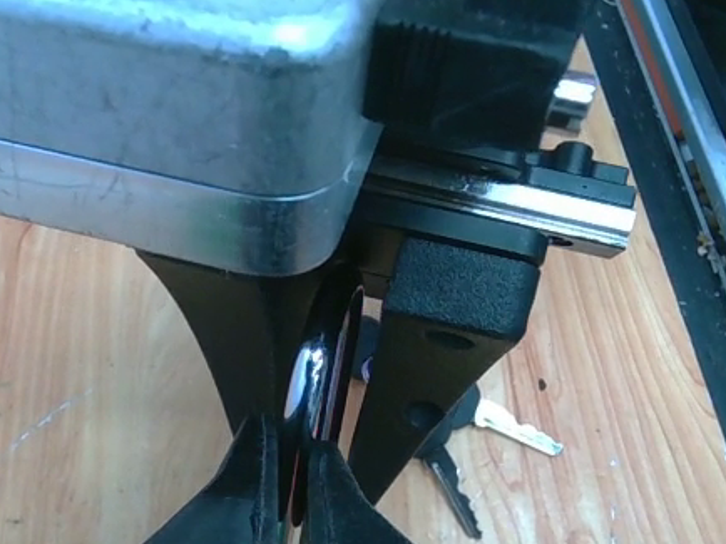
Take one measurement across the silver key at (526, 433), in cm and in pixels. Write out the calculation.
True size: about 3.1 cm
Opposite edges: (477, 410), (561, 451)
Size in the image = sqrt((561 - 477)^2 + (451 - 410)^2) = 93 px
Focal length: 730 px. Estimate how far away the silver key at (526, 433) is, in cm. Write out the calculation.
Distance from the camera = focal length * true size / size in the image = 730 * 3.1 / 93 = 24.3 cm
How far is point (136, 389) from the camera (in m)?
0.260
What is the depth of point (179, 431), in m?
0.252
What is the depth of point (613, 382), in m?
0.255
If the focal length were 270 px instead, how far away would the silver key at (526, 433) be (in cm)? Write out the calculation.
Distance from the camera = focal length * true size / size in the image = 270 * 3.1 / 93 = 9.0 cm
